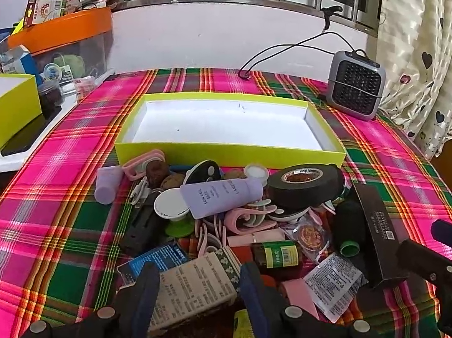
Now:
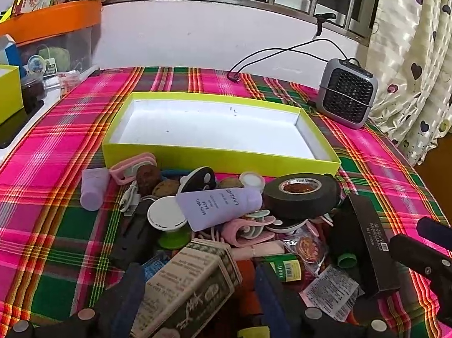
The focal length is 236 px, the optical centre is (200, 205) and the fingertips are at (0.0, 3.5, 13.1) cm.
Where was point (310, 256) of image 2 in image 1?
[312, 244]
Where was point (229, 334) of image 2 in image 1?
[226, 315]
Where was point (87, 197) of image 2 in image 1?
[101, 192]
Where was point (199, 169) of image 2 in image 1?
[203, 162]
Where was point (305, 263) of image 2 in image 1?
[305, 251]
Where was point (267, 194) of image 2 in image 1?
[269, 185]
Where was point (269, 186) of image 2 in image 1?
[272, 177]
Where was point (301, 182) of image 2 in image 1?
[304, 172]
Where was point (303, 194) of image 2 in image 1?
[304, 182]
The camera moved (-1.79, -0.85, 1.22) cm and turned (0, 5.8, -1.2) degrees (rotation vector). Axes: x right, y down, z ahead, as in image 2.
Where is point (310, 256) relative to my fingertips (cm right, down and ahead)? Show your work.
Same point in image 1: (312, 244)
Lens distortion: large, but it has little effect on this depth
Without the rotation = (312, 244) rotated by (0, -5.8, 1.2) degrees = (283, 244)
Parallax in x = 283 - 310 = -27 px
Pixels from centre = 283 - 200 = 83 px
Depth = (focal length * move right - pixels from centre * move ahead) / parallax = (236 * (-1.79) - 83 * 1.22) / (-27) = (-422.44 - 101.26) / (-27) = -523.7 / (-27) = 19.4 cm
Right of the camera ≈ 10.0 cm
Down from the camera ≈ 4.7 cm
Offset = (right, down, depth) - fingertips = (10.0, 4.7, 19.4) - (0.0, 3.5, 13.1) = (10.0, 1.2, 6.3) cm
Between the fingers? no
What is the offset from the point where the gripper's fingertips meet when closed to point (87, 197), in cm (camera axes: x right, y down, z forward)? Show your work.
Same point in image 1: (101, 192)
Lens distortion: too large to triangulate
Depth by eye ≈ 19.7 cm
Right of the camera ≈ -10.3 cm
Down from the camera ≈ -0.7 cm
Offset = (right, down, depth) - fingertips = (-10.3, -0.7, 19.7) - (0.0, 3.5, 13.1) = (-10.3, -4.2, 6.6) cm
Between the fingers? no
